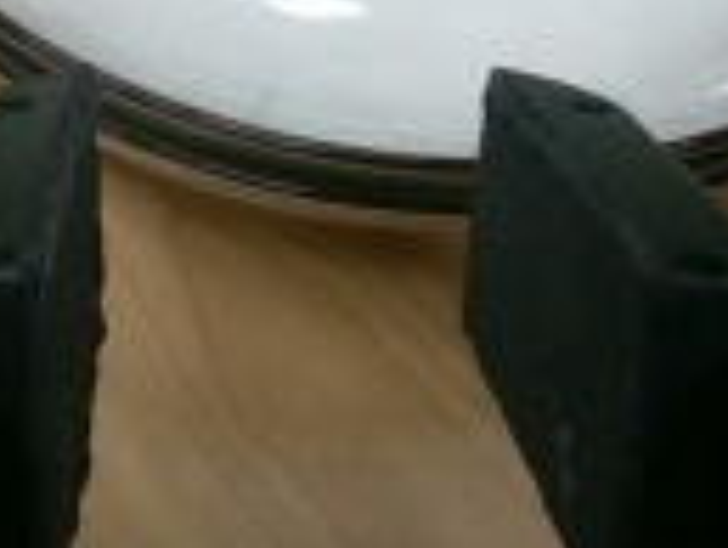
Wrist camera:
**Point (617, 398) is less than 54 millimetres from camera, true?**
no

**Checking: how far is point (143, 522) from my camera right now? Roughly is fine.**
~154 millimetres

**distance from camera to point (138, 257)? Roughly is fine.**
~171 millimetres

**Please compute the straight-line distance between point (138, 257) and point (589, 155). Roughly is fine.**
~95 millimetres

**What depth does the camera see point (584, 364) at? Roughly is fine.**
~85 millimetres

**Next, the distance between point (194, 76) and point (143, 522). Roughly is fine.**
~59 millimetres

